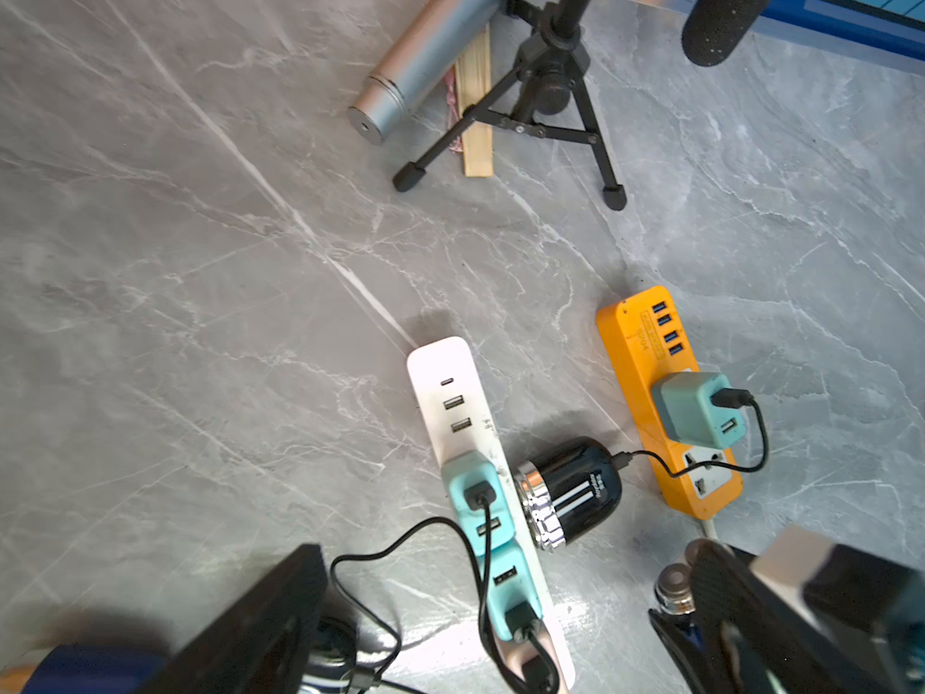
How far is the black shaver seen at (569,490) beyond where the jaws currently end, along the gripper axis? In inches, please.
Approximately 4.8 inches.
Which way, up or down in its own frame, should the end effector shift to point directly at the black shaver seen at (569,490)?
The gripper should go down.
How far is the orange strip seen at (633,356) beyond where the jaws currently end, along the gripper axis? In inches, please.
Approximately 7.1 inches.
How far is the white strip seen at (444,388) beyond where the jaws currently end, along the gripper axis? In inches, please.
Approximately 5.6 inches.
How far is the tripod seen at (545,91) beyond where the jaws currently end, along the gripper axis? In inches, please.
Approximately 7.5 inches.
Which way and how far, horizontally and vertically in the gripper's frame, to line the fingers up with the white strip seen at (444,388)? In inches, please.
It's 1.7 inches left and 1.8 inches down.
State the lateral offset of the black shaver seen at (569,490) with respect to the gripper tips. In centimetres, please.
Close to 3.7 centimetres right.
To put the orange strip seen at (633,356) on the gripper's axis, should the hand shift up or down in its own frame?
The gripper should go down.
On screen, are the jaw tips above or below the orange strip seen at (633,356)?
In the image, the jaw tips are below the orange strip seen at (633,356).
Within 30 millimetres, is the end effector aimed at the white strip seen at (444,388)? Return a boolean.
false
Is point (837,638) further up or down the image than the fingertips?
Point (837,638) is further down in the image.
